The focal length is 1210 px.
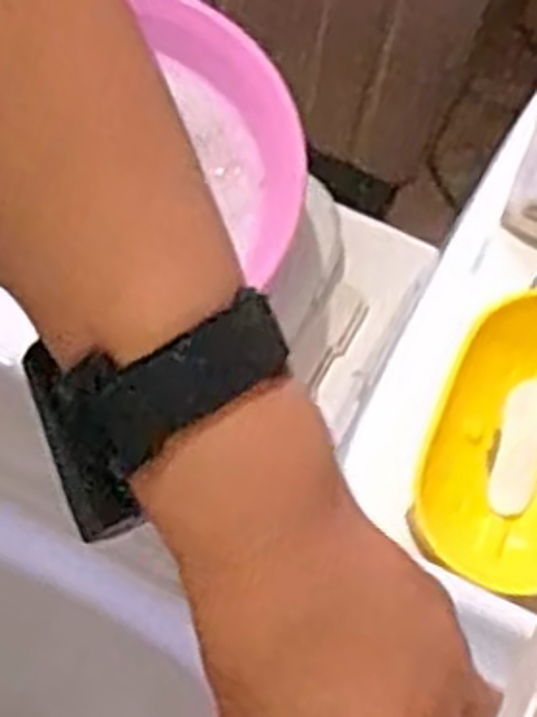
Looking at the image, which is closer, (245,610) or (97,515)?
(245,610)

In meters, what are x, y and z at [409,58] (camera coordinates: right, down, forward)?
(0.145, -0.313, 1.326)

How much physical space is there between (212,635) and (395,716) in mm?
62

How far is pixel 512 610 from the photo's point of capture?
0.55 metres

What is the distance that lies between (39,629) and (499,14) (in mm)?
892

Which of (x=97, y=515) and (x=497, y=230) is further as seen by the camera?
(x=497, y=230)

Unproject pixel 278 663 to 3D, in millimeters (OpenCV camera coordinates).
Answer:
(3, 95, 371)

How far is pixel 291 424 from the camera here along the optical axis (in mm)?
359

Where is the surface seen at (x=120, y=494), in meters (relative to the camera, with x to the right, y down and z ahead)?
(-0.050, 0.046, 0.400)

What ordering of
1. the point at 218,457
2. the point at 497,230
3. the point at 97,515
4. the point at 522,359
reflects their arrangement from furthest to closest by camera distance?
the point at 497,230 → the point at 522,359 → the point at 97,515 → the point at 218,457

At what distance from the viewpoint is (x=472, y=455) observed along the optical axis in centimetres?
60.9

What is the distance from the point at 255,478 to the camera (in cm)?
35.4

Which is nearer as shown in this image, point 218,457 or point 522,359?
point 218,457

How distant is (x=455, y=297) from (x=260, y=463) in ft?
1.17

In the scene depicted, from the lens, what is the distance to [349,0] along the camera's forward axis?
1.22 metres

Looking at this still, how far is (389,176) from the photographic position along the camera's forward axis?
1.40 metres

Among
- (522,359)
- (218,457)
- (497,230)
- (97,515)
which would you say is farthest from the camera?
(497,230)

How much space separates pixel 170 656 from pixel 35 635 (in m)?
0.07

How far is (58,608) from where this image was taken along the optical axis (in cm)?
59.0

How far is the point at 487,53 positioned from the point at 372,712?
103.8 cm

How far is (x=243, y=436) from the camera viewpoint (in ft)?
1.16

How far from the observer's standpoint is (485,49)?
4.268 ft

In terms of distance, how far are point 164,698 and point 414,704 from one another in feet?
0.77
